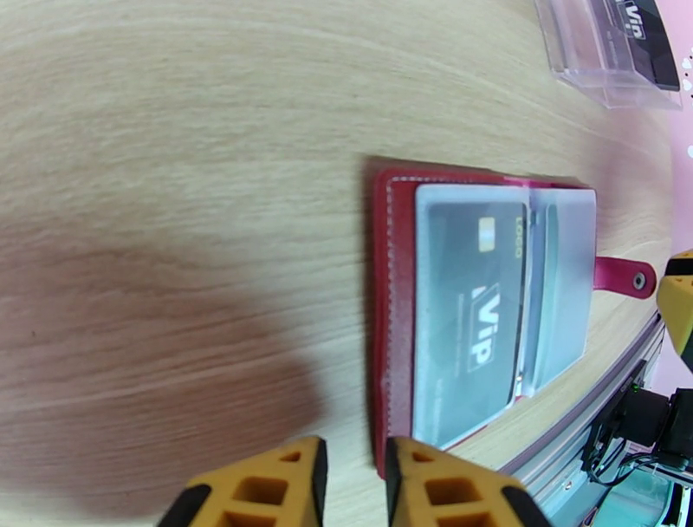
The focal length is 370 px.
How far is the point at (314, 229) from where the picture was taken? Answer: Looks like 9cm.
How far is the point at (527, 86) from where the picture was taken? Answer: Looks like 13cm.
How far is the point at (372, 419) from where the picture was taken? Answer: Looks like 11cm.
